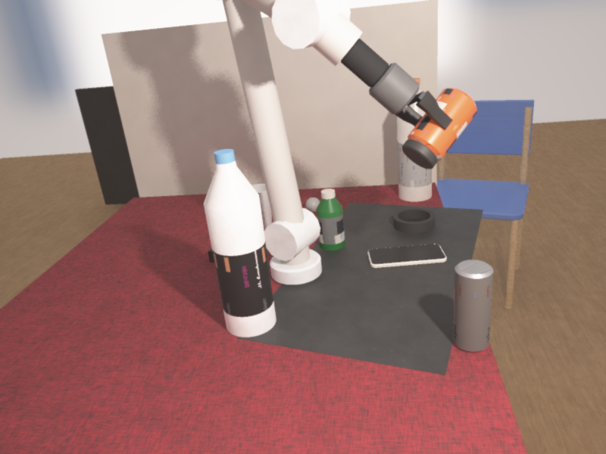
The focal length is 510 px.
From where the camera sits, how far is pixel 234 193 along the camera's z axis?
2.546 ft

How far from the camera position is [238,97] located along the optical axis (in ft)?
4.96

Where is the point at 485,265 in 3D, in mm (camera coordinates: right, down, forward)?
(264, 56, 739)

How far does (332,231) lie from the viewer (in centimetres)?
111.7

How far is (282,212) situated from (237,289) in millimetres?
205

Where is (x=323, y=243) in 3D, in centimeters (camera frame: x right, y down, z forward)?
(4.5, 3.6, 113.8)

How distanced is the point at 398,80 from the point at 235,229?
1.066 feet

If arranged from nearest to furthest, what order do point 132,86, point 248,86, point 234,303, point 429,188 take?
point 234,303
point 248,86
point 429,188
point 132,86

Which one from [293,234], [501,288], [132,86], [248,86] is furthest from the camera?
[501,288]

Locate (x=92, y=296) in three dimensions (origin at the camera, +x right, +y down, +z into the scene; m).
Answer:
(-0.433, 0.142, 1.051)

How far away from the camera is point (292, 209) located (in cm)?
97.2

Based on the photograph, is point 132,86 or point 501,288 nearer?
point 132,86

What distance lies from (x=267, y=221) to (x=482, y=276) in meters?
0.65

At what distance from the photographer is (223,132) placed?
155.9 centimetres

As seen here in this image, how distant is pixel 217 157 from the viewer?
0.77 m

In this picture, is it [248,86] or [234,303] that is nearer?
[234,303]

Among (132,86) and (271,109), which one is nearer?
(271,109)

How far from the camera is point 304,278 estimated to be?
1.00 metres

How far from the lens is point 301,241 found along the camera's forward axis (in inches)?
38.47

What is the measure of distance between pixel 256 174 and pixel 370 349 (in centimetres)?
91.1

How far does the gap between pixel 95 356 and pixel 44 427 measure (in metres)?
0.16

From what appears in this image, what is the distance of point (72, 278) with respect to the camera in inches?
44.73

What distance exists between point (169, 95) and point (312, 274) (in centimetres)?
83.0
